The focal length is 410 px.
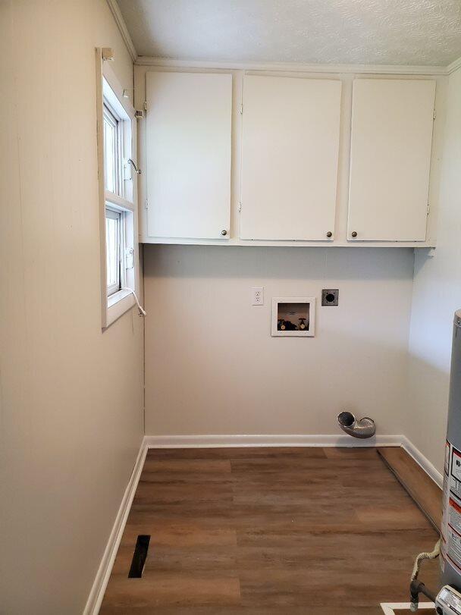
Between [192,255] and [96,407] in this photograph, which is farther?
[192,255]

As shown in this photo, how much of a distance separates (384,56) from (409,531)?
239cm

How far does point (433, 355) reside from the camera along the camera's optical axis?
2.38 meters

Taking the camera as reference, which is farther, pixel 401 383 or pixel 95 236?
pixel 401 383

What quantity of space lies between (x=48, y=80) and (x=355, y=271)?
2.05 meters

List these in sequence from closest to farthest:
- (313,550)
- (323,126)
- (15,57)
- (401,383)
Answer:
1. (15,57)
2. (313,550)
3. (323,126)
4. (401,383)

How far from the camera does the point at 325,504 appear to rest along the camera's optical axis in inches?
83.3

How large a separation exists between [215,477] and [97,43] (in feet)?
7.03

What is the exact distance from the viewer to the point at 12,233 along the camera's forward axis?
32.7 inches

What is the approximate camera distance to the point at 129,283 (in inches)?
85.5

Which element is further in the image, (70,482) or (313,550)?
(313,550)

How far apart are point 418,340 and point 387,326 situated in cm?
21

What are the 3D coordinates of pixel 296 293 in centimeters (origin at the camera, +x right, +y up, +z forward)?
(42, 9, 261)

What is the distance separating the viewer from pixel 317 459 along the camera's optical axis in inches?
100

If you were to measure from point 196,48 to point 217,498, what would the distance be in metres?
2.33

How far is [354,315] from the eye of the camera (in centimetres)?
265

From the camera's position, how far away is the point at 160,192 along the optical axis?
7.50ft

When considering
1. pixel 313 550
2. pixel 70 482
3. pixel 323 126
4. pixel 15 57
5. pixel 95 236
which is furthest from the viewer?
pixel 323 126

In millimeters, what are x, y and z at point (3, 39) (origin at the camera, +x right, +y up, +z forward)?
(-438, 516, 791)

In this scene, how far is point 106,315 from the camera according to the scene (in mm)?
1569

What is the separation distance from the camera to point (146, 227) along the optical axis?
90.6 inches

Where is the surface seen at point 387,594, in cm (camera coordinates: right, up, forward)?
(61, -110, 158)

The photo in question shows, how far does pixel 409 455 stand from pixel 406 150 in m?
1.86
